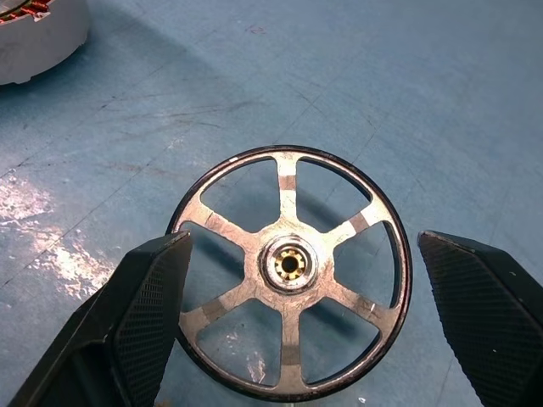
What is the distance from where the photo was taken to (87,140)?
0.15 m

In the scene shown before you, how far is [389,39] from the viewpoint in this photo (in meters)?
0.24

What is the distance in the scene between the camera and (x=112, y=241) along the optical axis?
130 millimetres

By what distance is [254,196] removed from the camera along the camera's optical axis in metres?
0.15

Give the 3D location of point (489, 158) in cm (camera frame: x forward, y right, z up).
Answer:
(20.0, 13.4, 2.8)

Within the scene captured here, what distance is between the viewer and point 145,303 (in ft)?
0.23

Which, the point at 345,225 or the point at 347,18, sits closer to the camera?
the point at 345,225

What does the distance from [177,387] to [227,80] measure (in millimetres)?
149

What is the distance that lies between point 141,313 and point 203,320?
0.04 meters

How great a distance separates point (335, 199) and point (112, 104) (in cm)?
11.6

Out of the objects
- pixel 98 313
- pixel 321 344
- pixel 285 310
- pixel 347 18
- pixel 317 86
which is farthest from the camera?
pixel 347 18

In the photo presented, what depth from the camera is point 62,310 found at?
0.12 m

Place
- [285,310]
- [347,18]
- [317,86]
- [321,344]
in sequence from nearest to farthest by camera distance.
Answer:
1. [285,310]
2. [321,344]
3. [317,86]
4. [347,18]

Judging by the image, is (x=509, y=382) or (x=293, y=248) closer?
(x=509, y=382)

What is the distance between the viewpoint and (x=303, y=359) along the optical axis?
4.75 inches

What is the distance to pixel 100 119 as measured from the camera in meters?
0.15

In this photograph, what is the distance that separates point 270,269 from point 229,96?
0.11 meters

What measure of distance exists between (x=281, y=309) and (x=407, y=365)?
0.197ft

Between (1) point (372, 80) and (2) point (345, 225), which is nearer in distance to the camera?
(2) point (345, 225)

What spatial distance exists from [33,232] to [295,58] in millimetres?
166

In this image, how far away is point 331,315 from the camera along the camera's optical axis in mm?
131

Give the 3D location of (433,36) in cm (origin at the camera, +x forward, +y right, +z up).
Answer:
(25.2, 12.5, 12.8)

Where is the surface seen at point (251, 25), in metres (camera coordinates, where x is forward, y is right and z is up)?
(0.210, -0.010, 0.112)
